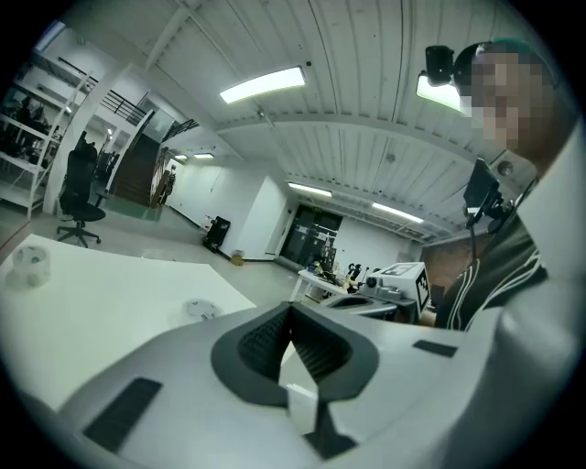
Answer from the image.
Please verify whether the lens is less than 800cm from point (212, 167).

yes

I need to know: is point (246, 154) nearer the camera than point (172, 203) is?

yes

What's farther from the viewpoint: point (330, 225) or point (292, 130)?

My answer is point (330, 225).

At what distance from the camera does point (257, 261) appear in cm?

Close to 369cm.

